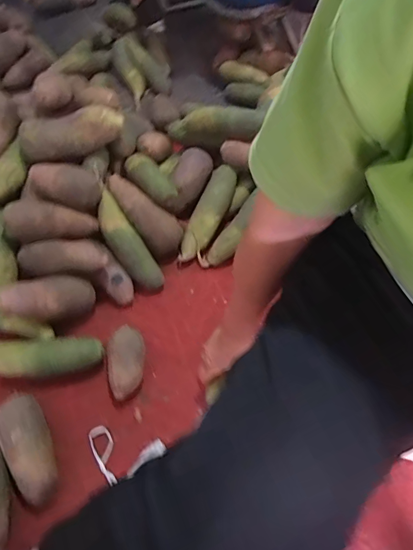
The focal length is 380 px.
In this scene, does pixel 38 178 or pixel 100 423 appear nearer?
pixel 100 423

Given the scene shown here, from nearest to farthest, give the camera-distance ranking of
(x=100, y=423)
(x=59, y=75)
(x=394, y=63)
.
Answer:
(x=394, y=63) → (x=100, y=423) → (x=59, y=75)

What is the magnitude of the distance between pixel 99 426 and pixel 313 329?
409mm

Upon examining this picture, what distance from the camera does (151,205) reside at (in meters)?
0.715

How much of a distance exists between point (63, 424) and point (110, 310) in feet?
0.674

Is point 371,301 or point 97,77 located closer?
point 371,301

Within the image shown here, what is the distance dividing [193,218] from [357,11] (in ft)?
1.914

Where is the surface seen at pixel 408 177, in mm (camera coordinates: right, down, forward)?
(115, -56, 216)

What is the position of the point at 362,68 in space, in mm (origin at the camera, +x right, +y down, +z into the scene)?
(79, -105, 191)

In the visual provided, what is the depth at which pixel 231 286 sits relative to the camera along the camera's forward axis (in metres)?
0.743

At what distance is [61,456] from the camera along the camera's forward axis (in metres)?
0.568

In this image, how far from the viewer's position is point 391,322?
34.7 cm

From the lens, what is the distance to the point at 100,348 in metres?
0.623

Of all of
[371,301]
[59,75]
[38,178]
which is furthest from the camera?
[59,75]

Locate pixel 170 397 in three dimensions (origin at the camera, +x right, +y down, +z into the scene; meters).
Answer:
(-0.060, 0.205, 0.633)

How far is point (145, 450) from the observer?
1.906ft

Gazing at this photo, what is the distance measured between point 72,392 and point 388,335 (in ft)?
1.626

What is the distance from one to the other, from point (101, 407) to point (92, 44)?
99.2 centimetres

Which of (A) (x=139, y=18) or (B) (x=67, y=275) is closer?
(B) (x=67, y=275)

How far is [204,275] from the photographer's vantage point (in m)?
0.755

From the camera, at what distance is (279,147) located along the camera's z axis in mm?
311

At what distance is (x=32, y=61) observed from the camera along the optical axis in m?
1.107

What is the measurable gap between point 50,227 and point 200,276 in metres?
0.295
